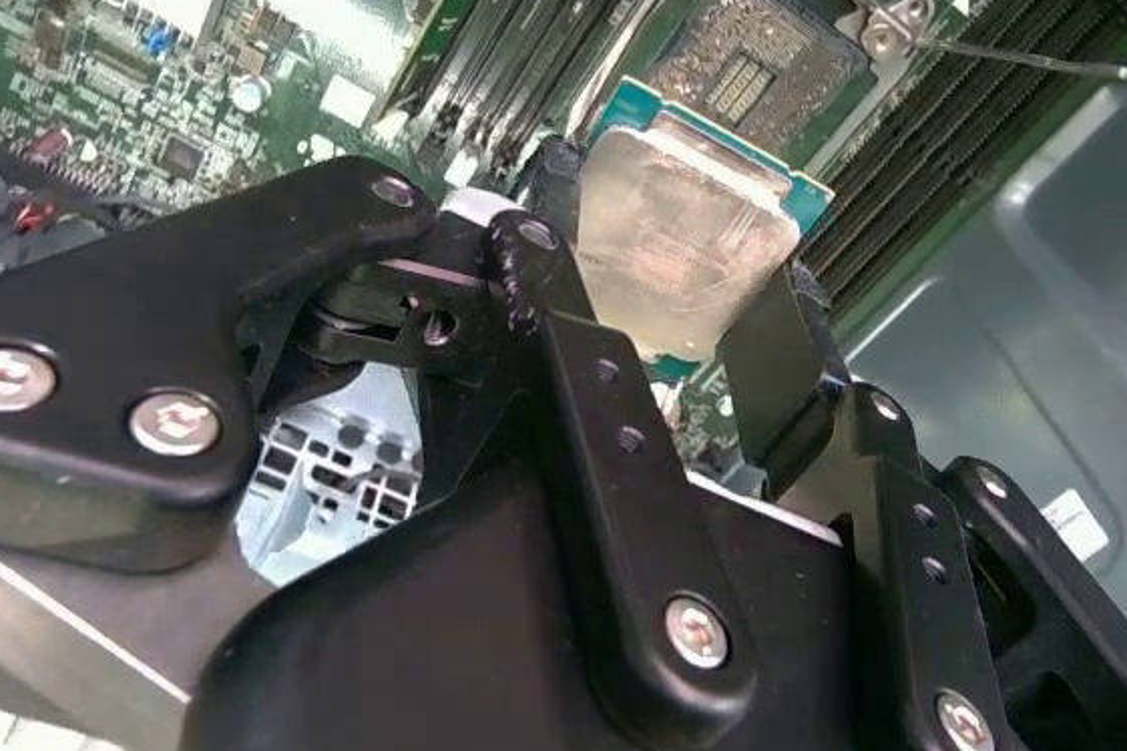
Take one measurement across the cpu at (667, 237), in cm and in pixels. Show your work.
Actual size ≈ 4.0 cm
Endpoints: (579, 185), (756, 291)
Apparent size = √((756 - 579)² + (291 - 185)²) = 206 px
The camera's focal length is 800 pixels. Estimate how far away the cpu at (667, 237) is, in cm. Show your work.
Distance from the camera = focal length · actual size / apparent size = 800 · 4.0 / 206 = 15.5 cm
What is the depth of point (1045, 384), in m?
0.208
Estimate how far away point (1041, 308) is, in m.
0.221
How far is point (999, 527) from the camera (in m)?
0.104
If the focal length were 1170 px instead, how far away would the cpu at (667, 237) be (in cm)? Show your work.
Distance from the camera = focal length · actual size / apparent size = 1170 · 4.0 / 206 = 22.7 cm
